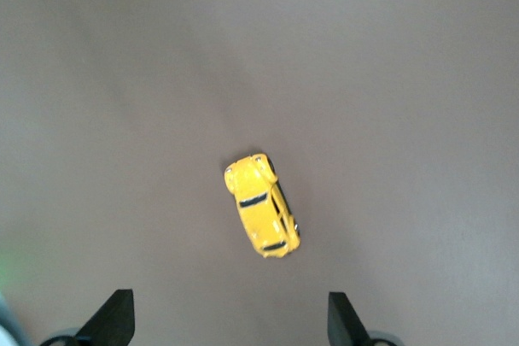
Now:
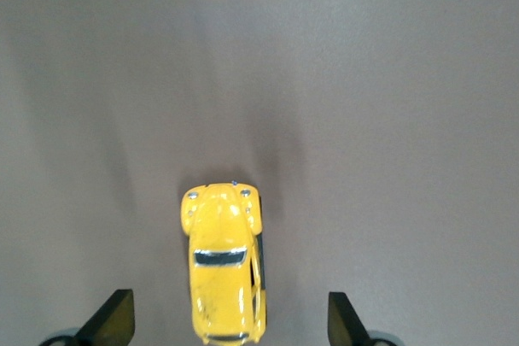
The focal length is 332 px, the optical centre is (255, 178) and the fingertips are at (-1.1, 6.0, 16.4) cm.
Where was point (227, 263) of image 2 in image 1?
[258, 202]
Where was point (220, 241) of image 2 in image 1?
[251, 191]
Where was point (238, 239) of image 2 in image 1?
[261, 187]
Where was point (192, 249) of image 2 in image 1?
[237, 201]
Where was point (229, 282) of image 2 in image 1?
[262, 213]
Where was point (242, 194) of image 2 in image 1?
[256, 160]
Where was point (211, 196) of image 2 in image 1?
[239, 167]
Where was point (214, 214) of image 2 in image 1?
[244, 177]
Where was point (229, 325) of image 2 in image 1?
[271, 239]
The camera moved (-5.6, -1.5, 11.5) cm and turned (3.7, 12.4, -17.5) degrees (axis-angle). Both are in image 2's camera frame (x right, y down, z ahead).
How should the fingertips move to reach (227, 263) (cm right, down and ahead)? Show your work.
Match in image 1: (258, 202)
Lens distortion: small
Corrected for the turn = (258, 202) rotated by (-3.7, -12.4, 17.5) degrees = (175, 213)
Shift in x = 175 - 227 = -52 px
Pixels from centre = 175 - 255 = -80 px
Depth = (focal length × move right - pixels from centre × move ahead) / shift = (332 × (-5.6) - (-80) × 11.5) / (-52) = (-1859.2 - (-920)) / (-52) = -939.2 / (-52) = 18.1 cm
Right of the camera = (x - centre x) × depth / focal length = (227 - 255) × 18.1 / 332 = -1.5 cm
Down from the camera = (y - centre y) × depth / focal length = (263 - 178) × 18.1 / 332 = 4.6 cm
From the fingertips = (right, down, depth) - fingertips = (-1.5, 4.6, 18.1) - (-1.1, 6.0, 16.4) = (-0.4, -1.4, 1.7) cm
Is that point where the fingertips would close? no
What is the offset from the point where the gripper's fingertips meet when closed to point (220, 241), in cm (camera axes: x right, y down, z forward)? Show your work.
Match in image 1: (251, 191)
Lens distortion: small
Corrected for the turn = (251, 191) rotated by (-3.7, -12.4, 17.5) degrees = (172, 200)
Shift in x = 172 - 220 = -48 px
Pixels from centre = 172 - 255 = -83 px
Depth = (focal length × move right - pixels from centre × move ahead) / shift = (332 × (-5.6) - (-83) × 11.5) / (-48) = (-1859.2 - (-954.5)) / (-48) = -904.7 / (-48) = 18.8 cm
Right of the camera = (x - centre x) × depth / focal length = (220 - 255) × 18.8 / 332 = -2.0 cm
Down from the camera = (y - centre y) × depth / focal length = (241 - 178) × 18.8 / 332 = 3.6 cm
From the fingertips = (right, down, depth) - fingertips = (-2.0, 3.6, 18.8) - (-1.1, 6.0, 16.4) = (-0.9, -2.4, 2.4) cm
Is that point where the fingertips would close? no
